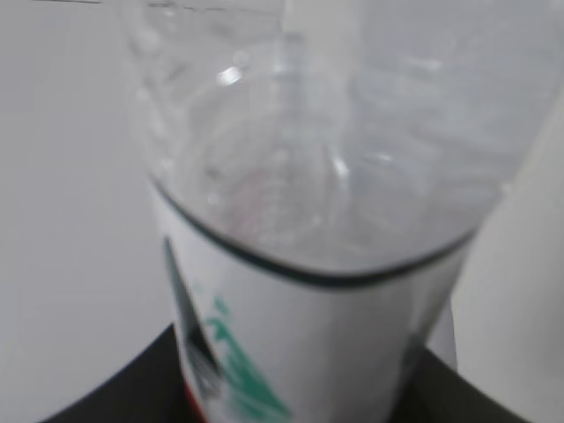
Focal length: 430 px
Which object lies further away from the lens, point column 38, row 341 or point column 441, row 367?
=> point column 38, row 341
how far away is point column 136, row 211 from the camera in this shot
=> ~35.0cm
How far away from the viewer does point column 55, row 21 sit?
=> ~38.2cm
is point column 1, row 241 nearer to camera compared to point column 137, row 408
Reply YES or NO.
=> NO
